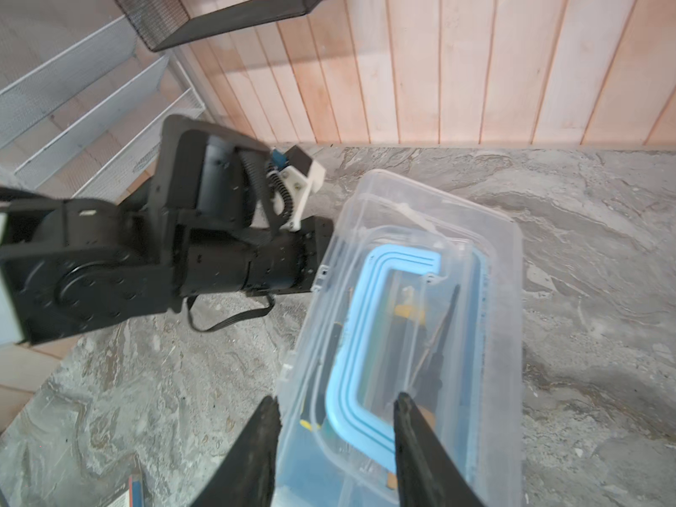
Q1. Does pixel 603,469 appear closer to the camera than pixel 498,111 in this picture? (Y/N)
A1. Y.

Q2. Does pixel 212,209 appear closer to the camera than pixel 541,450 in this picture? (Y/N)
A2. Y.

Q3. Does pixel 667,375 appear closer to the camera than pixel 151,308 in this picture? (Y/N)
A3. N.

